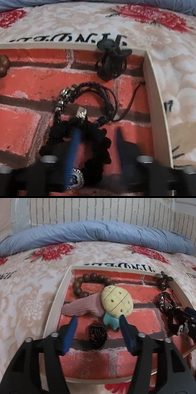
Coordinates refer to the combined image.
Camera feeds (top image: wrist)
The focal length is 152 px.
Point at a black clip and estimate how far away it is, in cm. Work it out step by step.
Location: (111, 64)
Edges: (102, 79), (116, 43)
Size in the image = sqrt((116 - 102)^2 + (79 - 43)^2) = 39 px
Real size: about 5.3 cm
Depth = focal length * real size / size in the image = 152 * 5.3 / 39 = 20.7 cm
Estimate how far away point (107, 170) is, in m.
0.125
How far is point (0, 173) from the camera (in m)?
0.060
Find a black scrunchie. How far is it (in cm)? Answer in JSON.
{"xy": [95, 141], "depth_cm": 12.9}
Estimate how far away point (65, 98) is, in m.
0.165
